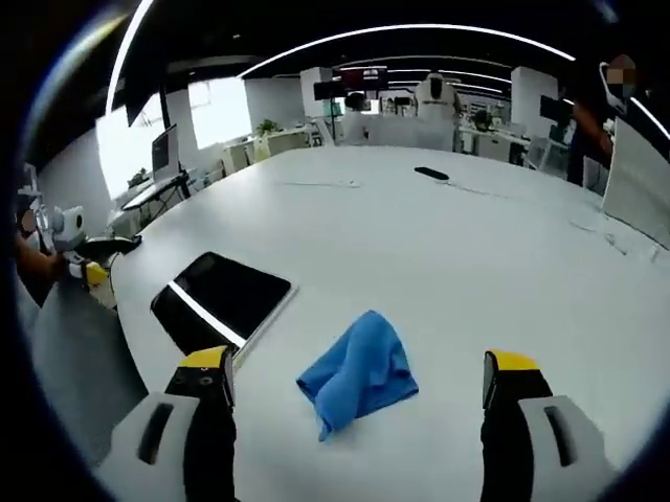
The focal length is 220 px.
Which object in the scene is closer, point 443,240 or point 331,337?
point 331,337

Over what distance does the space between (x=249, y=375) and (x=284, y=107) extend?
223.14 inches

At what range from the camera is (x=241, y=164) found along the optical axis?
337.9 cm

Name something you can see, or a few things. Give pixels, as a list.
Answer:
- crumpled blue cleaning cloth (358, 371)

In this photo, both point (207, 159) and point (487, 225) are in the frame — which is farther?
point (207, 159)

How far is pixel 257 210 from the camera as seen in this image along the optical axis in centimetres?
46.2

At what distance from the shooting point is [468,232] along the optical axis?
1.051ft

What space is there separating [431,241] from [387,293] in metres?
0.125

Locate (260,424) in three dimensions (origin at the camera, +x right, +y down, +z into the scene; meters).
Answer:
(-0.071, 0.142, 0.131)

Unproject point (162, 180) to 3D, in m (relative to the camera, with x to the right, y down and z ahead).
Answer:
(-0.909, -0.361, 0.766)

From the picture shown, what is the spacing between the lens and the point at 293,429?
0.129 metres

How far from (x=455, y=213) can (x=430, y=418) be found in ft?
1.146

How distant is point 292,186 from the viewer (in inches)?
22.19

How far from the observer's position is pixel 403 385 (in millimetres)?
149

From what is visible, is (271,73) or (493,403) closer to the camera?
(493,403)

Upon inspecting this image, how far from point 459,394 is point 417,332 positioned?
7.6cm

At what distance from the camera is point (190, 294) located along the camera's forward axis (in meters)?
0.256

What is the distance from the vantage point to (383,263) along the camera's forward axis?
28.1cm
